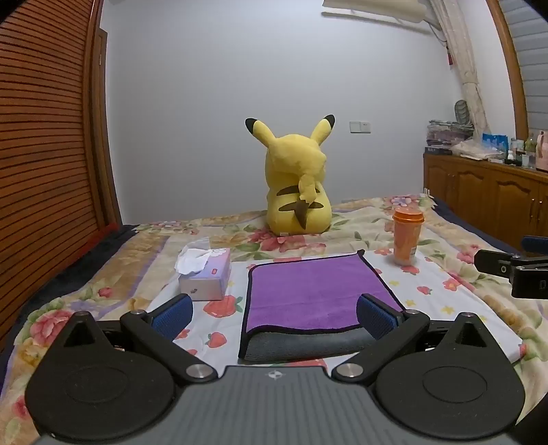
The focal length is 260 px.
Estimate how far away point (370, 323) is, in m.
0.115
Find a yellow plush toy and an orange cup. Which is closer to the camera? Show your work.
Yellow plush toy: at (299, 207), depth ≈ 83.6 cm
Orange cup: at (408, 220), depth ≈ 54.6 cm
Comparison: 54.6 < 83.6
Closer: orange cup
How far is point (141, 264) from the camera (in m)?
0.694
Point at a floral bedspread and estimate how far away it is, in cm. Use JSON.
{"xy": [136, 274], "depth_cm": 63.8}
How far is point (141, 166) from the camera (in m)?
1.737
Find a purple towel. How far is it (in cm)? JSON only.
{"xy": [307, 295], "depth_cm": 50.2}
